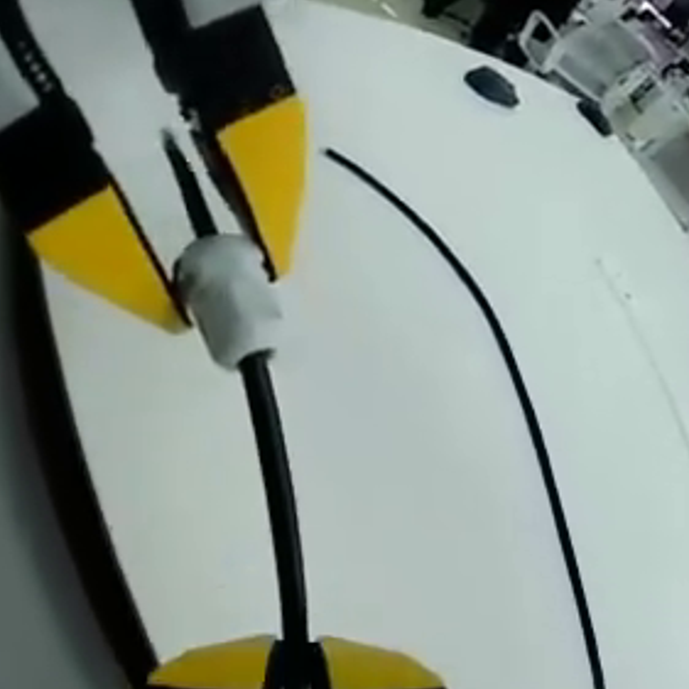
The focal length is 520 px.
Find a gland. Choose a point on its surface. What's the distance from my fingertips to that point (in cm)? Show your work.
Where the fingertips would meet: at (318, 648), depth ≈ 12.5 cm
Gland: at (224, 297), depth ≈ 10.6 cm
Forward = object depth - fingertip depth = 10.6 - 12.5 = -1.9 cm
Right of the fingertips ≈ -2.0 cm
Down from the fingertips ≈ -8.6 cm
Total distance = sqrt(forward^2 + right^2 + down^2) = sqrt((-1.9)^2 + (-2.0)^2 + (-8.6)^2) = 9.0 cm
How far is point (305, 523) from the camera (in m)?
0.249
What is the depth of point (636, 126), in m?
3.923
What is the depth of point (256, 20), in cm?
7.8
